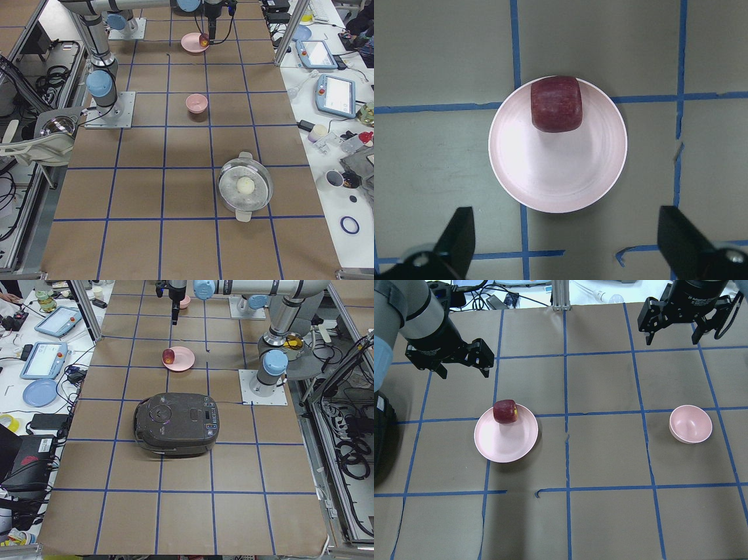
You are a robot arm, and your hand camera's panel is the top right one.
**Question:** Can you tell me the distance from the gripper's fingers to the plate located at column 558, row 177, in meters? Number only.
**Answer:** 0.305

